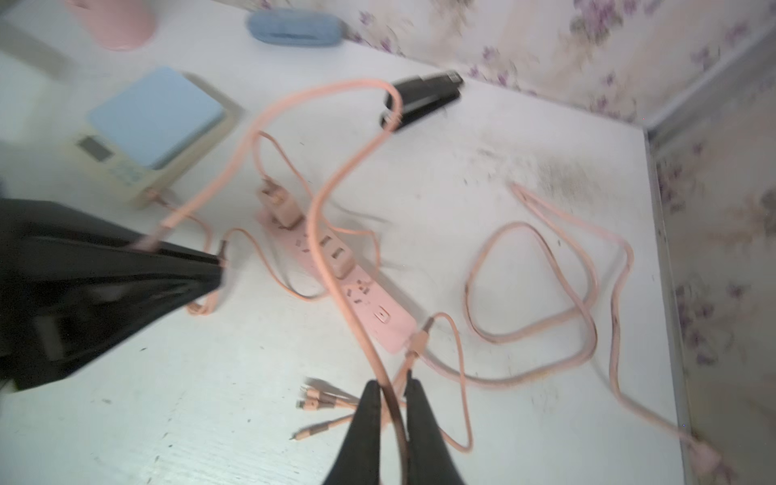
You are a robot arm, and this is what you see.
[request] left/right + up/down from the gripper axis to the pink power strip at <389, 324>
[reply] Left by 0.1in; down by 4.9in
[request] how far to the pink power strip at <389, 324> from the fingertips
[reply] About 8.3in
